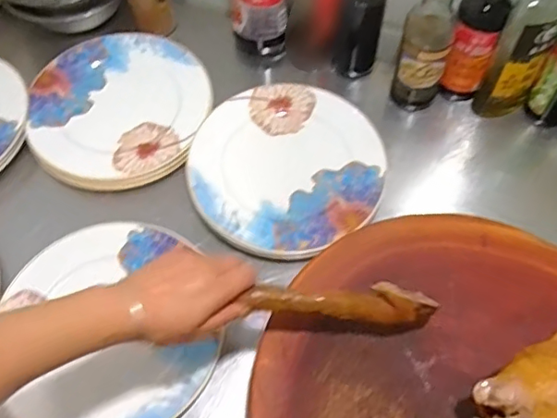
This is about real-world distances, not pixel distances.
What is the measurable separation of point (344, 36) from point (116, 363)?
20.49 inches

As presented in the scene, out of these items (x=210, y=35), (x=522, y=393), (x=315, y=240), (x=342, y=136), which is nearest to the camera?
(x=522, y=393)

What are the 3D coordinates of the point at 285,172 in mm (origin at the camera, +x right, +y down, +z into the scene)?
(10, -48, 720)

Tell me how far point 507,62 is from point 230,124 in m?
0.365

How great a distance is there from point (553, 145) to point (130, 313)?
70.6cm

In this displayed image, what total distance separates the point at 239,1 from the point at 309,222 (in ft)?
1.138

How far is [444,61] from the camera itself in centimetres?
72.8

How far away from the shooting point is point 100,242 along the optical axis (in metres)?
0.669

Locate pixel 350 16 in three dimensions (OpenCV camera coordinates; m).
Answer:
(0.097, -0.259, 0.734)

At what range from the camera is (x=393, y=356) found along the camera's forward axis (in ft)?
1.807

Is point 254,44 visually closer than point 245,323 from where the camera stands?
No

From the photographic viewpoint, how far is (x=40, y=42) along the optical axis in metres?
0.959

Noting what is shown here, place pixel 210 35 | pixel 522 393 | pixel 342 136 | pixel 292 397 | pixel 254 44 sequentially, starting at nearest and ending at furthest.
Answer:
1. pixel 522 393
2. pixel 292 397
3. pixel 342 136
4. pixel 254 44
5. pixel 210 35

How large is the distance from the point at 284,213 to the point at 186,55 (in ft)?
0.996

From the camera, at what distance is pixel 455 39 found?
710mm

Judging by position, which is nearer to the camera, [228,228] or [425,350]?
[425,350]

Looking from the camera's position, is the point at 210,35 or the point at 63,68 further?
the point at 210,35

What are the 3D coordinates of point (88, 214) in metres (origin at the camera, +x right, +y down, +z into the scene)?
(-0.259, 0.007, 0.745)

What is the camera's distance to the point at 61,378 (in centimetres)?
59.6

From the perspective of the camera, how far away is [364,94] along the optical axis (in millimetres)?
925

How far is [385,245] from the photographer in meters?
0.607

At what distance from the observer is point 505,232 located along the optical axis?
59.8 cm

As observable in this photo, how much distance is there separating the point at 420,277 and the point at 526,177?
0.418 metres
